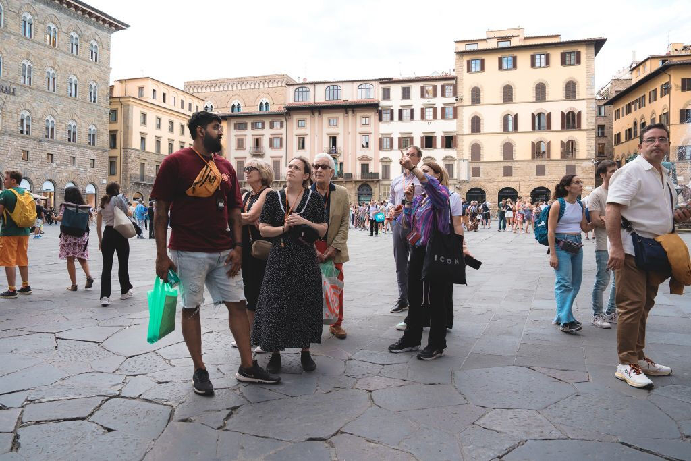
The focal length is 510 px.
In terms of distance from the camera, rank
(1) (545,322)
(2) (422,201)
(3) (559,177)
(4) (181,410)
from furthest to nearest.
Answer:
(3) (559,177) > (1) (545,322) > (2) (422,201) > (4) (181,410)

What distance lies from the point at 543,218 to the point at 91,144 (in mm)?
46177

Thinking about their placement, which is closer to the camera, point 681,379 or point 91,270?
point 681,379

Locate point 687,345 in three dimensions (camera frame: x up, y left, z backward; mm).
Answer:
(-960, -2843, -4223)

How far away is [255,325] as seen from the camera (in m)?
3.57

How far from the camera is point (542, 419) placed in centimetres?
277

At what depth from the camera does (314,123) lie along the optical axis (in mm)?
52656

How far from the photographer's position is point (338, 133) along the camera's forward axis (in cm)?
5184

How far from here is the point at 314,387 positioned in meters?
3.29

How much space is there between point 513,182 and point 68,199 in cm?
4318

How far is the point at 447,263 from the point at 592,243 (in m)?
14.2

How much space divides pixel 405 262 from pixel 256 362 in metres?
2.62

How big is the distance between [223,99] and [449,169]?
107 ft

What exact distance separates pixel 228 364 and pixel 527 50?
4715cm

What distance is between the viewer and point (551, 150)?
4497cm

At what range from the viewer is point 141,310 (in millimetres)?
5734

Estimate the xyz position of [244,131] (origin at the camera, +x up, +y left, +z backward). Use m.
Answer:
(10.77, 11.03, -55.50)

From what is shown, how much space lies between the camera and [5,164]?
122ft

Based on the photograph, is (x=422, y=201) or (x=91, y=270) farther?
(x=91, y=270)

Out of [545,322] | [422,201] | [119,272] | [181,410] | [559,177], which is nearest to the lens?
[181,410]

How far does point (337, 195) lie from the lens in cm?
444

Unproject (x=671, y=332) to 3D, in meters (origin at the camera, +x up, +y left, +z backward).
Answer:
(-0.94, -3.01, -4.69)

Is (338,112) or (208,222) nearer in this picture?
(208,222)
